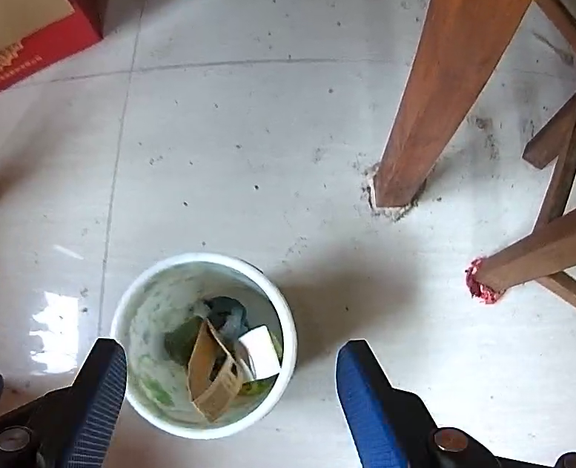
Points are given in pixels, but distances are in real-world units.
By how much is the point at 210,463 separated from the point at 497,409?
39.7 centimetres

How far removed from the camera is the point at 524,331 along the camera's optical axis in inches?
22.32

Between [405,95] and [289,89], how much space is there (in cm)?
32.2

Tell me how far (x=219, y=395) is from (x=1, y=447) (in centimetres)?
42.9

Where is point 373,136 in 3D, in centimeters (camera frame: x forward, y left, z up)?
(63.9, -12.4, 13.9)

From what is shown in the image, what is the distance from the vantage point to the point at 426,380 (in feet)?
1.848

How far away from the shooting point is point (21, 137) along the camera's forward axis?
68.0 cm

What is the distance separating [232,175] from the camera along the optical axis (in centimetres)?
63.9

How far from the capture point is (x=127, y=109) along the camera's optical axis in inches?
26.58

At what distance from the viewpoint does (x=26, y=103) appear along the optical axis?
0.696 metres

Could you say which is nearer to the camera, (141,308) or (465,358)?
(141,308)

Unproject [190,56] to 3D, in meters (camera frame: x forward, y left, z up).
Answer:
(0.689, 0.151, 0.288)

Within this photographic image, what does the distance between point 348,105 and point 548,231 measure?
0.362 metres

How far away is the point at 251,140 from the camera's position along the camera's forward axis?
64.9 centimetres

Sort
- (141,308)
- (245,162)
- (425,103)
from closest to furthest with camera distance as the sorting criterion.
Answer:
(425,103), (141,308), (245,162)

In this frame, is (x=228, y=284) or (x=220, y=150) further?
(x=220, y=150)

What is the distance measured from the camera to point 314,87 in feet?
2.171
